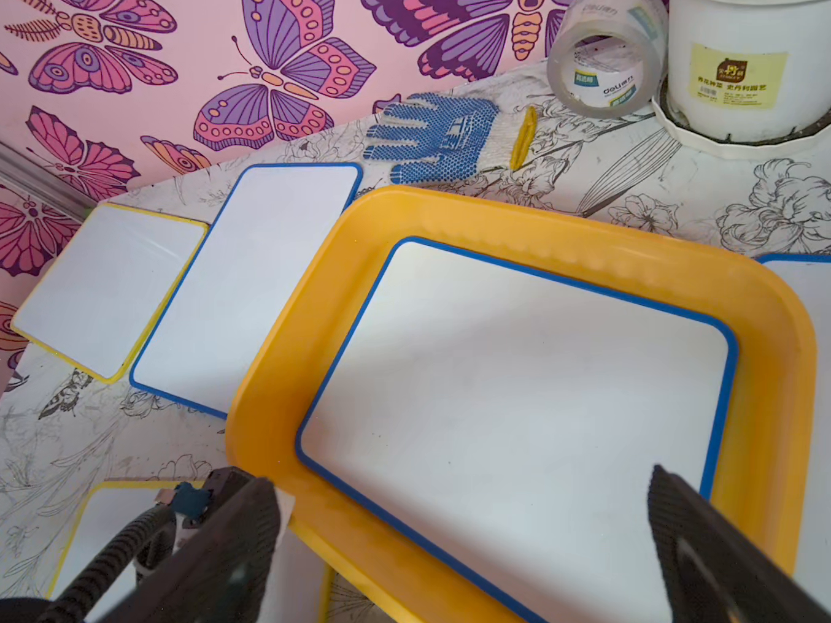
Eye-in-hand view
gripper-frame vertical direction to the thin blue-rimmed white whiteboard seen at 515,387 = down
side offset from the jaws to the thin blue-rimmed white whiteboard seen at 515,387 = right: 4 centimetres
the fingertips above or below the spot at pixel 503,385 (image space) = below
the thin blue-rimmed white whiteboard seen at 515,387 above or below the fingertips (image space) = above
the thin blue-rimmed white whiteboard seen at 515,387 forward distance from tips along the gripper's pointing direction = 19 centimetres
